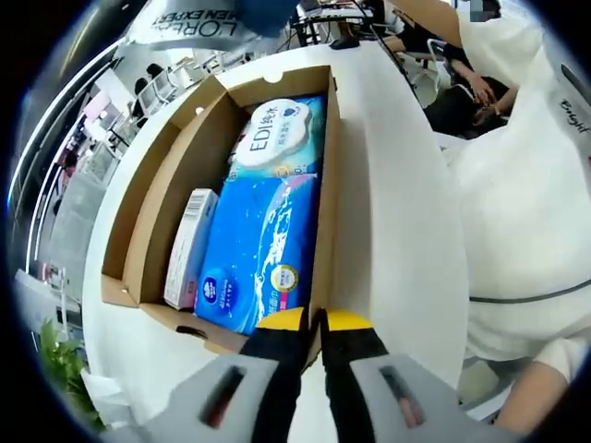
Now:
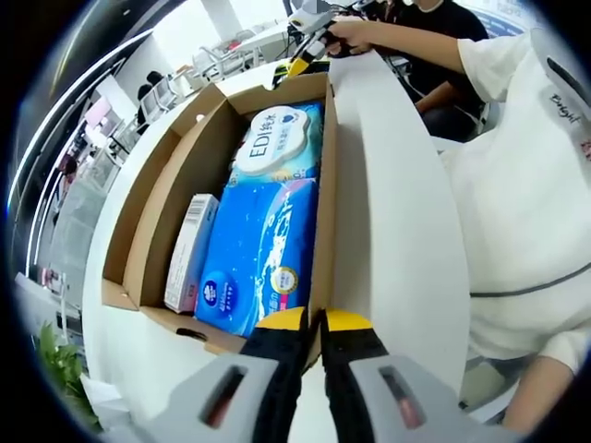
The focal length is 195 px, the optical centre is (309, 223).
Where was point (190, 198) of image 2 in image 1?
[189, 193]
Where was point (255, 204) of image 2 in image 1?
[255, 200]
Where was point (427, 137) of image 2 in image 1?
[430, 135]
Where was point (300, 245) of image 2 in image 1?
[301, 242]
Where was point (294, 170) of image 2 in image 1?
[295, 165]
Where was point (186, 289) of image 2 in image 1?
[186, 285]
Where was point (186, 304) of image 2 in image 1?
[186, 300]
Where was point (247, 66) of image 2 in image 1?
[247, 58]
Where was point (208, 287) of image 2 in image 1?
[207, 284]
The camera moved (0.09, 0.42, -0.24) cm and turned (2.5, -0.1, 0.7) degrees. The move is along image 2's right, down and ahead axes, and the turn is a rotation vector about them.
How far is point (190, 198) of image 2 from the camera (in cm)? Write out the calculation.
In image 1: (189, 193)
Lens distortion: too large to triangulate
Depth by eye: about 18.3 cm
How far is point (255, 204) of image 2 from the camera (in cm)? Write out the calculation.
In image 1: (255, 200)
Lens distortion: small
Corrected for the turn = (255, 200) rotated by (-2.5, 0.1, -0.7) degrees = (255, 209)
Shift in y = 209 - 204 = 5 px, too small to triangulate
Depth by eye: about 16.1 cm
